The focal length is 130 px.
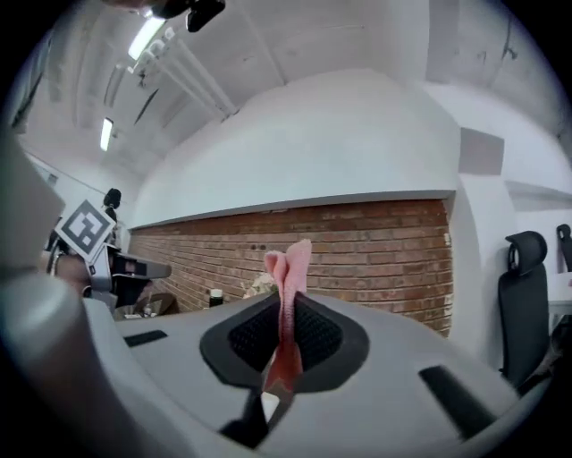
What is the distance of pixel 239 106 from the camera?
139.7 cm

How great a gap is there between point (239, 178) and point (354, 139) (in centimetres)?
76.3

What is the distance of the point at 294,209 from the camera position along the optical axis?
0.798 meters

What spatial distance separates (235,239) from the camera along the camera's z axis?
2.943 feet

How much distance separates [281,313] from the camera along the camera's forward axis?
95mm

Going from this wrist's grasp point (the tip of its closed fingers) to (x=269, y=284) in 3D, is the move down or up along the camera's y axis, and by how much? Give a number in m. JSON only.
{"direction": "down", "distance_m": 0.175}

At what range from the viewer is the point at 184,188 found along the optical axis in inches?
46.25

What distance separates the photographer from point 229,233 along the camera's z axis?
3.059 feet

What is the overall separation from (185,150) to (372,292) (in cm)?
267.3

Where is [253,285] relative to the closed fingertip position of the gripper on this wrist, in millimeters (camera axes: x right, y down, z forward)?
(-132, 191, 393)

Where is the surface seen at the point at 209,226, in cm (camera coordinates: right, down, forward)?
(-66.5, 1.6, 103.9)

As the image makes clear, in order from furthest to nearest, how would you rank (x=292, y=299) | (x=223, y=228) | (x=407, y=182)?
(x=223, y=228), (x=407, y=182), (x=292, y=299)

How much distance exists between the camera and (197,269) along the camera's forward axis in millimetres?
953

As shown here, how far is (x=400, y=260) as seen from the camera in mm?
521

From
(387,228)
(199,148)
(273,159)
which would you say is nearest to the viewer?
(387,228)

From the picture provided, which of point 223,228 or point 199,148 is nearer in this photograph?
point 223,228

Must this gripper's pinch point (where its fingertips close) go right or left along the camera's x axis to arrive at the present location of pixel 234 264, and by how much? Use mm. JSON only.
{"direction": "left", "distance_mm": 351}

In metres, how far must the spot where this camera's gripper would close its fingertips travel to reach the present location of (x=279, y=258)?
0.025

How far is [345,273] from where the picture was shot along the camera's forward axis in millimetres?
602

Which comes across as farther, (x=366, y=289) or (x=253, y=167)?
(x=253, y=167)

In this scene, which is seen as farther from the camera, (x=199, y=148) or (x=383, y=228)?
(x=199, y=148)

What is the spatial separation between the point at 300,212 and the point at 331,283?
41.9 centimetres

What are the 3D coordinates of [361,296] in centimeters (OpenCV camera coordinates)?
(34.6, 33.9, 54.2)

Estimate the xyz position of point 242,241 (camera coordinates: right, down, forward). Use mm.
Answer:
(-305, 115, 868)

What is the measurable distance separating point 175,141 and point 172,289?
262.8cm

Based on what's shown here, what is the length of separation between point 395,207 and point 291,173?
1.936 feet

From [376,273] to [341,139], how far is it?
73.7 cm
